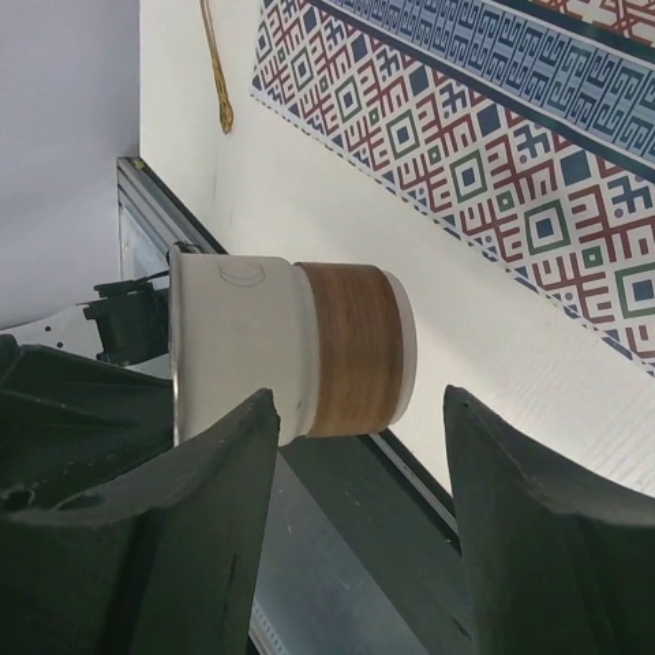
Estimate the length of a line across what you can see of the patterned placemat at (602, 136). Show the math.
Real span: about 12.5 cm
Edges: (509, 271), (653, 63)
Apparent span = sqrt((653 - 509)^2 + (271 - 63)^2) = 253 px
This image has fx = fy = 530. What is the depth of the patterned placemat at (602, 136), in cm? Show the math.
Distance from the camera = focal length * real span / apparent span = 530 * 12.5 / 253 = 26.2 cm
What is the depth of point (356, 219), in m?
0.42
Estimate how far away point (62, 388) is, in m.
0.21
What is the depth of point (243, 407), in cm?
12.2
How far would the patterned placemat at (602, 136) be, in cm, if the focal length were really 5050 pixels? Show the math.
Distance from the camera = focal length * real span / apparent span = 5050 * 12.5 / 253 = 249.5 cm
